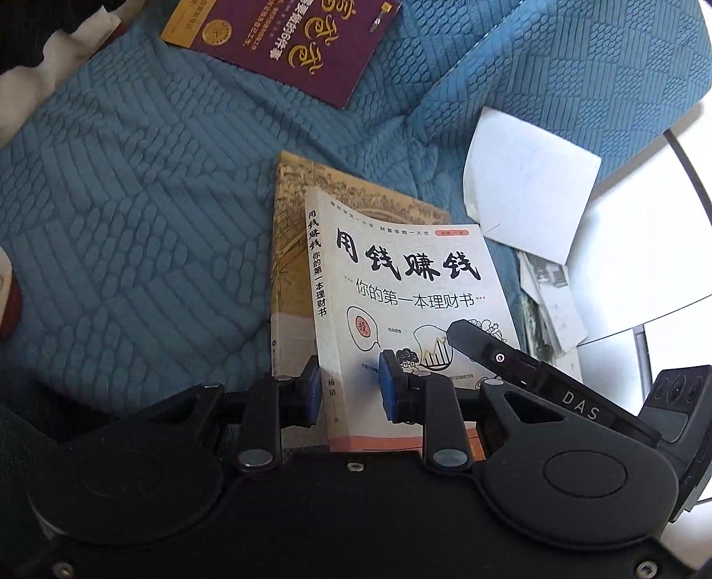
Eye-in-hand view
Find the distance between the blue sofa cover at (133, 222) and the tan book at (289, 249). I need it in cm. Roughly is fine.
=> 10
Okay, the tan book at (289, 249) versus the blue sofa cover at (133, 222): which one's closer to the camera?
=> blue sofa cover
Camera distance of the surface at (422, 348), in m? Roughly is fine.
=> 0.19
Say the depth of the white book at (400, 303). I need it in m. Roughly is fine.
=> 0.20
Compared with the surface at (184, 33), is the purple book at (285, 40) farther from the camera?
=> yes
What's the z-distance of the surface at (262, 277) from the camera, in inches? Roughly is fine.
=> 8
